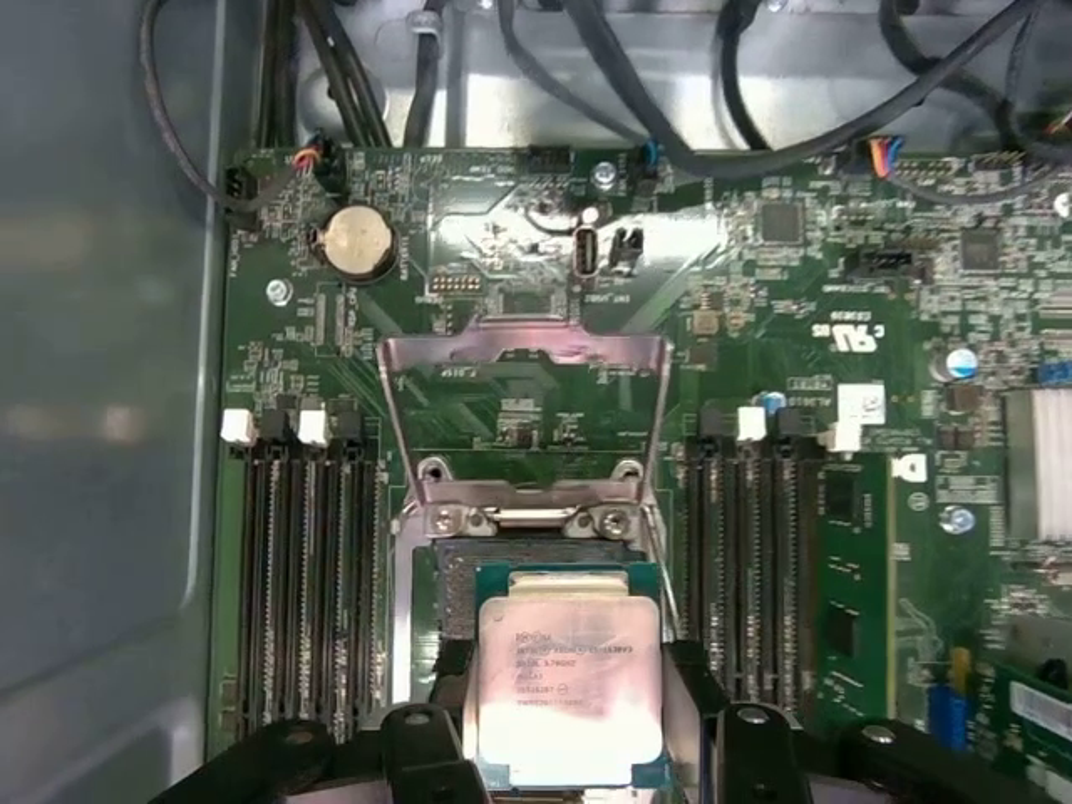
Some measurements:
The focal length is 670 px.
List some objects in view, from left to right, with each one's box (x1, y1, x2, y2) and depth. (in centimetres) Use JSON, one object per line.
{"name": "black cable", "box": [139, 0, 296, 213], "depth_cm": 17.4}
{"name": "green motherboard", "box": [209, 149, 1072, 754], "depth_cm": 17.5}
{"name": "black memory slot", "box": [238, 451, 270, 739], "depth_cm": 18.5}
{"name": "black cable", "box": [255, 0, 281, 147], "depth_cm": 20.9}
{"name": "black cable", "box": [273, 0, 296, 147], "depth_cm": 21.2}
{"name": "black memory slot", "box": [280, 449, 307, 719], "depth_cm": 18.6}
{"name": "black cable", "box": [298, 0, 370, 147], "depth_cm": 20.7}
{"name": "black cable", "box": [303, 0, 392, 147], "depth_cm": 20.8}
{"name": "black memory slot", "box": [307, 459, 338, 727], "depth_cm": 18.6}
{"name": "black memory slot", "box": [342, 446, 372, 735], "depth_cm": 18.6}
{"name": "metal CPU socket bracket", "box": [379, 317, 680, 702], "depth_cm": 18.6}
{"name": "black cable", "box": [404, 0, 444, 147], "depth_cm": 21.1}
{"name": "black cable", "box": [496, 0, 650, 144], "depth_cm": 21.1}
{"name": "black cable", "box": [566, 0, 1040, 181], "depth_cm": 18.5}
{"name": "black cable", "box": [717, 0, 770, 151], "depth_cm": 20.1}
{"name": "black memory slot", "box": [717, 451, 749, 700], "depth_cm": 18.5}
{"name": "black memory slot", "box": [730, 444, 762, 700], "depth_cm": 18.4}
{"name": "black memory slot", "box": [769, 446, 799, 712], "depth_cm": 18.3}
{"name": "black cable", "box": [878, 0, 1018, 149], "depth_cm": 18.4}

